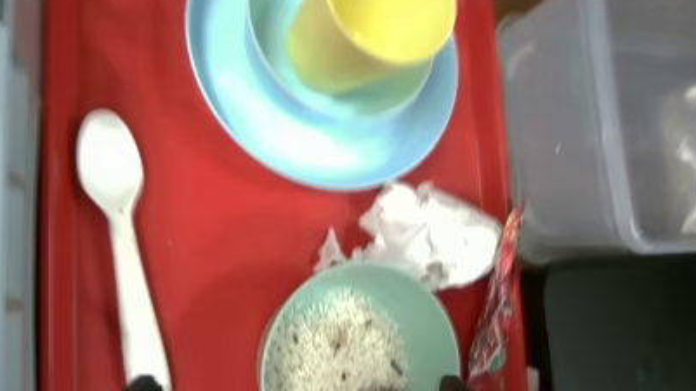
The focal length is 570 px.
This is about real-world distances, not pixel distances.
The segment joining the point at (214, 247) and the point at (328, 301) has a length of 8 cm.
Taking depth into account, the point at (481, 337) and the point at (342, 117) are 17 cm apart.
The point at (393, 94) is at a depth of 33 cm.
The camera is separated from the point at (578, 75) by 36 cm.
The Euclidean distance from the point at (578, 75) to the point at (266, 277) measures 23 cm.
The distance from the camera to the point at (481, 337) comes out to 38 cm.
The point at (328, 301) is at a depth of 34 cm.
